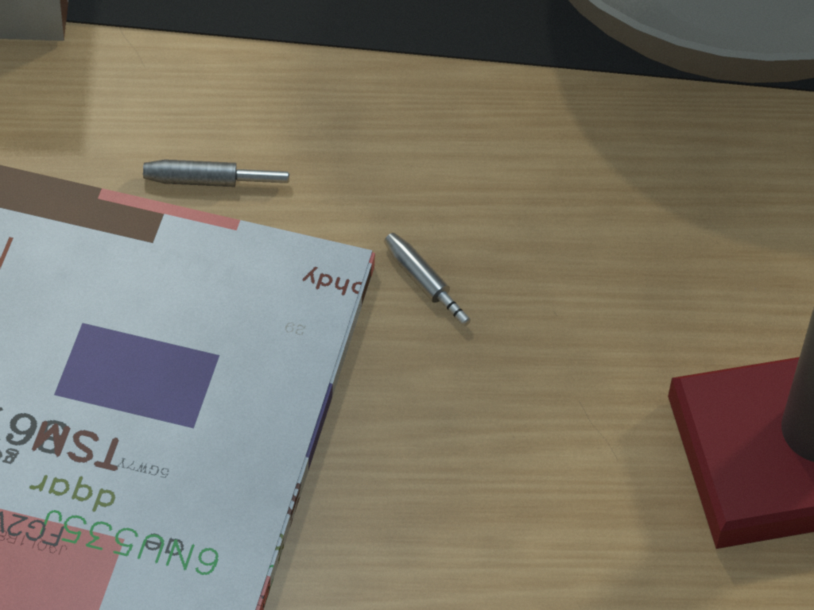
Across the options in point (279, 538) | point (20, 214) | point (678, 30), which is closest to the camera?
point (279, 538)

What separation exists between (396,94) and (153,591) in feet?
0.696

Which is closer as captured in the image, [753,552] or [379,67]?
[753,552]

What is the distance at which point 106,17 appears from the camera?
3.119ft

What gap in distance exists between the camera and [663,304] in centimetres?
89.2

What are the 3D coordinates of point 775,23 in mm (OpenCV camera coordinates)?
(129, -99, 955)

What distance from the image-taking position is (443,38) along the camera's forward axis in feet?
3.120

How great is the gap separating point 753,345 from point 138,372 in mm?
199

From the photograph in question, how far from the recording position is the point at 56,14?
932 millimetres

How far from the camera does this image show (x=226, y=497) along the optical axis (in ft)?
2.738

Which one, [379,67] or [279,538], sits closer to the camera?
[279,538]

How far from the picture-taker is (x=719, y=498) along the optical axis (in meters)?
0.834

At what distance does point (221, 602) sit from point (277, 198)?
158 mm

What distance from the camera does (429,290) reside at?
88.5 centimetres

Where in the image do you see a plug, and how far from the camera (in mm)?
(424,275), 886 mm

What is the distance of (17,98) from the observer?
0.931 meters

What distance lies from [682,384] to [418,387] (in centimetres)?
8.4

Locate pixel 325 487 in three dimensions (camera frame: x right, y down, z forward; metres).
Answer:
(-0.025, 0.057, 0.849)
